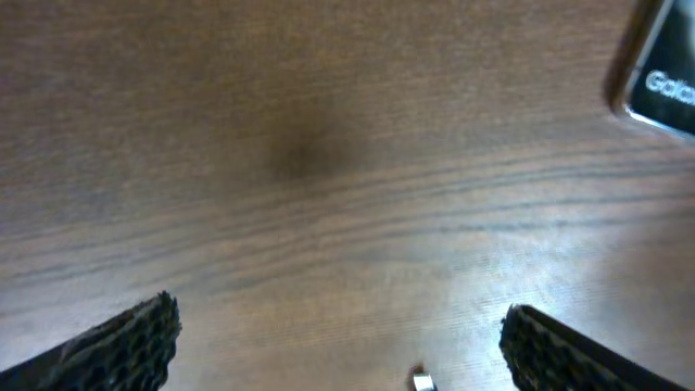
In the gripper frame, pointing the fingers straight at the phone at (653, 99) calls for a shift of 5 inches to the right and 2 inches up.
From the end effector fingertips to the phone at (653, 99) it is 6 inches.
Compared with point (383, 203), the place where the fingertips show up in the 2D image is lower.
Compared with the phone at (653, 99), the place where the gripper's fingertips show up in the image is lower.
